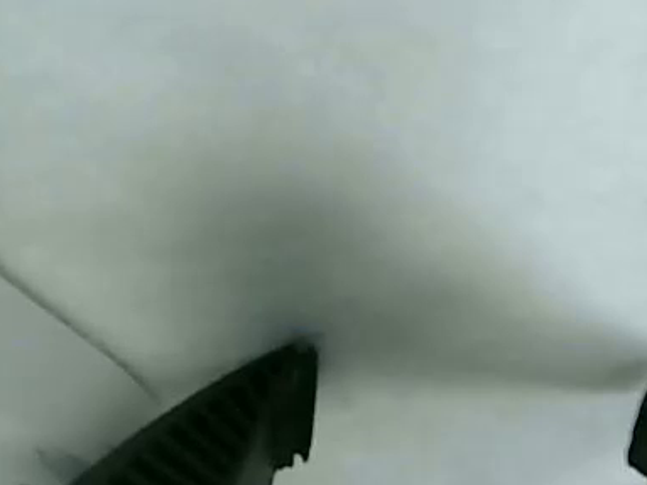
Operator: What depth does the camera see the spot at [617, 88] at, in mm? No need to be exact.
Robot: ~94mm
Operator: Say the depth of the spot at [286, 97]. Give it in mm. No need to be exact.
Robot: ~96mm
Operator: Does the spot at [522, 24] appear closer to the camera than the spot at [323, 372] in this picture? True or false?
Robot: true
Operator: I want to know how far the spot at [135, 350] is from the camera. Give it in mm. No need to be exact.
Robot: ~135mm
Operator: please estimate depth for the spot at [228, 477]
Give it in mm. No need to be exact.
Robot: ~100mm
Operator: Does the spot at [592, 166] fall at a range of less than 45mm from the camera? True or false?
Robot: false
